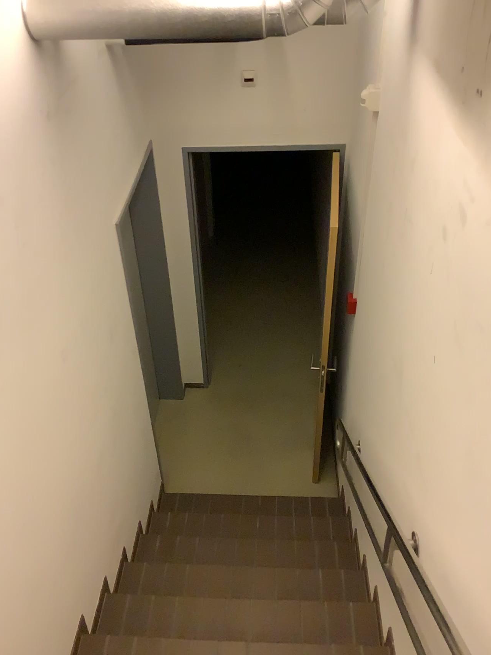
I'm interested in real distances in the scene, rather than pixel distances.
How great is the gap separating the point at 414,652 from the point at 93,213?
2003 millimetres

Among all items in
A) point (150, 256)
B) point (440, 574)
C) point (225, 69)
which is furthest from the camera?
point (150, 256)

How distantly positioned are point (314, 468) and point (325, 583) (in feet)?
4.96

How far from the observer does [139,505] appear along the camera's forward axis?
3484 millimetres

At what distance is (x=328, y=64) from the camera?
343 cm

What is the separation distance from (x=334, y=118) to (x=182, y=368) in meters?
2.15

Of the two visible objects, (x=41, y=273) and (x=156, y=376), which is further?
(x=156, y=376)

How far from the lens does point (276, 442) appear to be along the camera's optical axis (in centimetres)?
453

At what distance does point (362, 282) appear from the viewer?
306 cm

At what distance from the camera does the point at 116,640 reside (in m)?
2.37

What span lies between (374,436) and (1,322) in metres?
1.72

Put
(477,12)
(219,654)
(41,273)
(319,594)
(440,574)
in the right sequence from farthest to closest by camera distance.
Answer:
(319,594) > (219,654) > (41,273) > (440,574) > (477,12)

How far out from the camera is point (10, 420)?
172 cm

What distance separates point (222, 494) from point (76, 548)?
1833mm

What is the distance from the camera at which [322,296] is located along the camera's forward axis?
363 centimetres

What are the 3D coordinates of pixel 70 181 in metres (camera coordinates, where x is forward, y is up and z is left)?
(2.27, 0.54, 0.65)

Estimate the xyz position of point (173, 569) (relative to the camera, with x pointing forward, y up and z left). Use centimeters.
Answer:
(300, -119, 35)

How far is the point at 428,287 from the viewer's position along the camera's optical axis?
1743 mm

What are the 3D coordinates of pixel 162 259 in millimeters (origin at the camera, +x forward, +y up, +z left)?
(4216, 472, 577)

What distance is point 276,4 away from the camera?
1.70 m

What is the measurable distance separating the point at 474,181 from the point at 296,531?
8.43ft

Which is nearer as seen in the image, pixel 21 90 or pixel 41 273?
pixel 21 90

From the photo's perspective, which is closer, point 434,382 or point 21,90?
point 434,382
